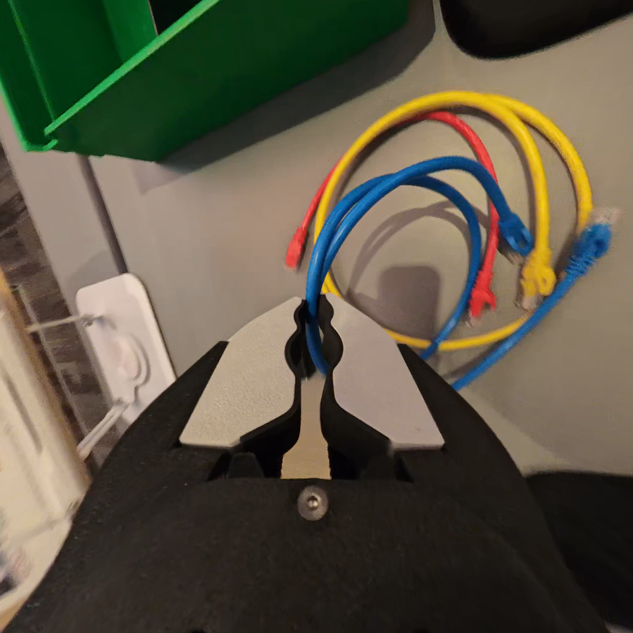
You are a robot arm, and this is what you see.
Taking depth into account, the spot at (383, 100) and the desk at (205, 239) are 21 cm apart.
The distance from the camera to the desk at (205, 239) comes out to 29 cm.
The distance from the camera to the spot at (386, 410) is 7 cm.
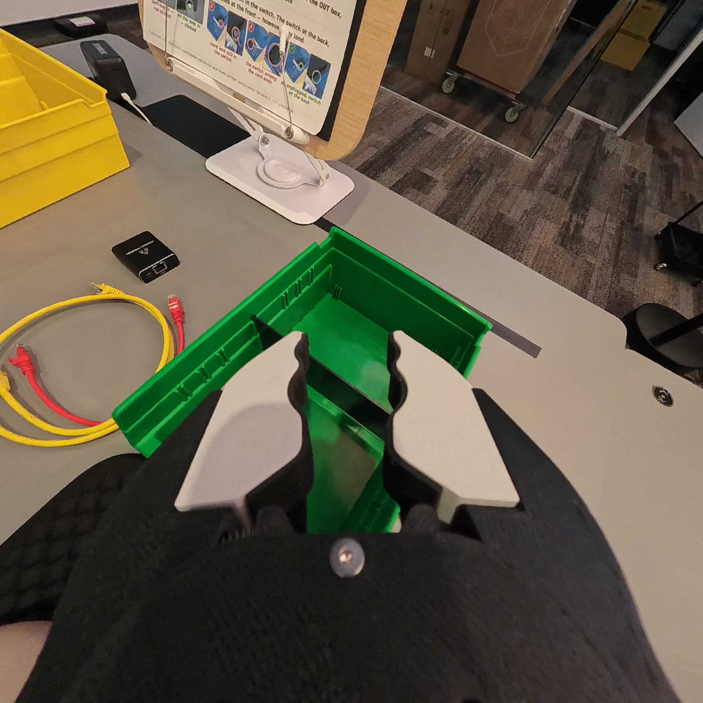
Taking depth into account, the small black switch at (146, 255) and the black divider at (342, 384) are 31 cm apart.
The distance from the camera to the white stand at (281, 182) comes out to 51 cm.
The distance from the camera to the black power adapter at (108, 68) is 51 cm.
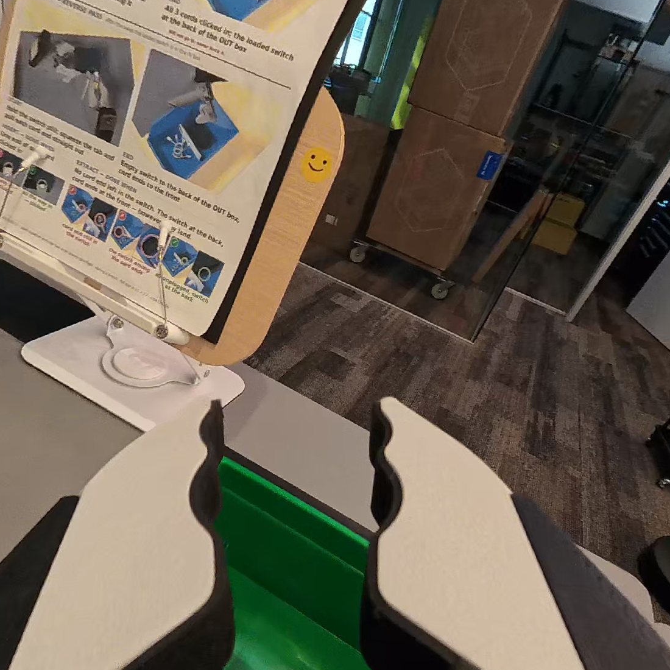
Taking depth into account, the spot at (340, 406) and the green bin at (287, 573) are 157 cm apart.
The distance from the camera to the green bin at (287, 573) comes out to 37 cm.
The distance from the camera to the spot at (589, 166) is 396 cm.
